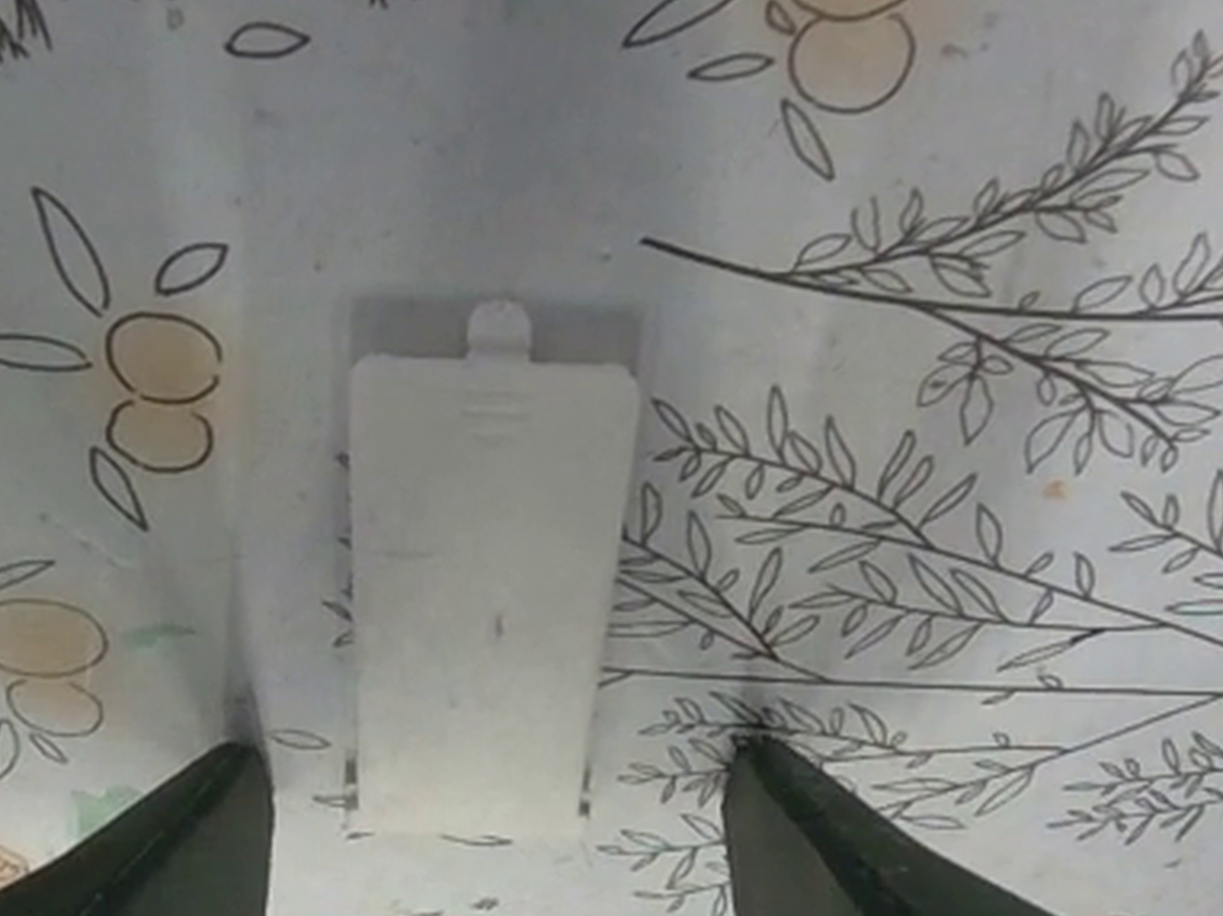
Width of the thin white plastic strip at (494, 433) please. About 2.5 centimetres.
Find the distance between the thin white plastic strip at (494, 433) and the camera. About 12.0 centimetres.
